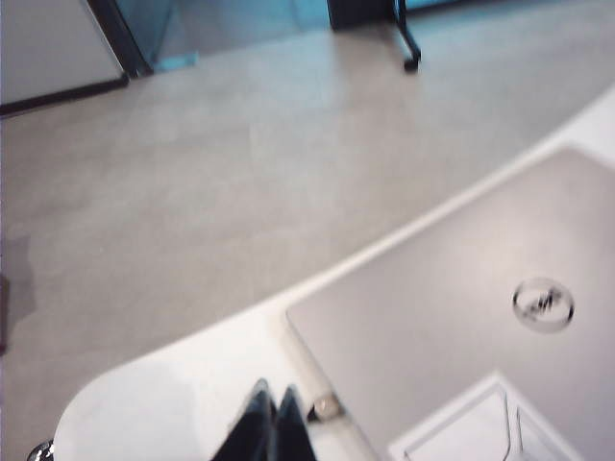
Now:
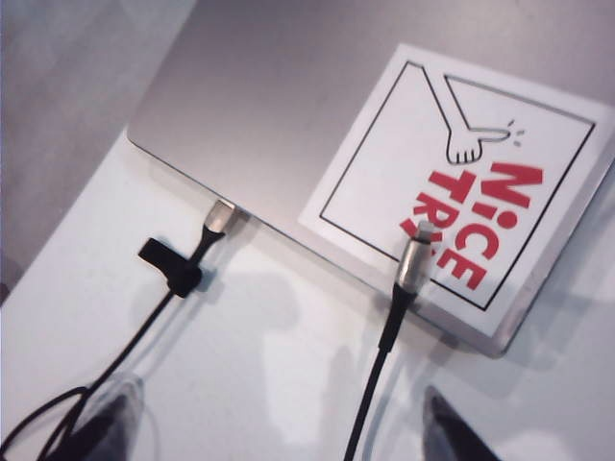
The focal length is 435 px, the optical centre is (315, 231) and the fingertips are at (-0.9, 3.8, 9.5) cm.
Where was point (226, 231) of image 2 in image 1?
[326, 420]
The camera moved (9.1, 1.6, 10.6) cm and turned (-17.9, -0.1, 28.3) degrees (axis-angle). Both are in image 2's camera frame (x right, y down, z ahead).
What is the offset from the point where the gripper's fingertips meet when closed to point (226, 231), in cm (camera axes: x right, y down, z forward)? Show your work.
In image 1: (326, 420)
Lens distortion: small
Without the rotation = (326, 420) rotated by (17.9, 0.1, -28.3) degrees = (376, 253)
Shift in x = 376 - 226 = 150 px
Pixels from centre = 376 - 315 = 61 px
Depth = (focal length · move right - pixels from centre · move ahead) / shift = (435 · 9.1 - 61 · 10.6) / 150 = (3958.5 - 646.6) / 150 = 3311.9 / 150 = 22.1 cm
Right of the camera = (x - centre x) · depth / focal length = (226 - 315) · 22.1 / 435 = -4.5 cm
Down from the camera = (y - centre y) · depth / focal length = (231 - 231) · 22.1 / 435 = 0.0 cm
From the fingertips = (right, down, depth) - fingertips = (-4.5, 0.0, 22.1) - (-0.9, 3.8, 9.5) = (-3.6, -3.8, 12.6) cm
Between the fingers? no
